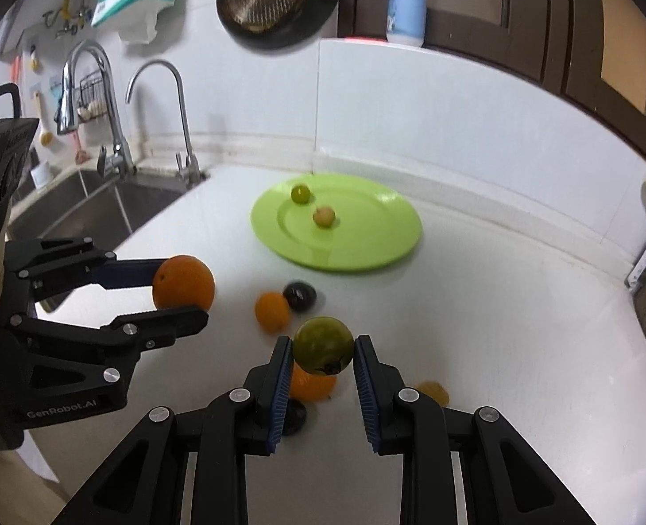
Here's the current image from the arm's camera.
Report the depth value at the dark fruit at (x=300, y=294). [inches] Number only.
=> 9
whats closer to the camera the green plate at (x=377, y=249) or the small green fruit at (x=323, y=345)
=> small green fruit
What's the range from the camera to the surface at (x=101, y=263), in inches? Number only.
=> 5
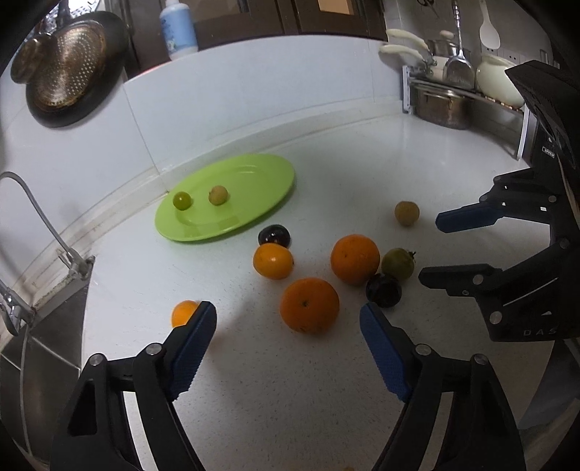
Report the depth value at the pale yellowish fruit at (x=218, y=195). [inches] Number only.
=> 11
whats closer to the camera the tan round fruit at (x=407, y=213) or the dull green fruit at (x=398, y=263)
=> dull green fruit
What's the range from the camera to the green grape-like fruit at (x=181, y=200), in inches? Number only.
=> 12
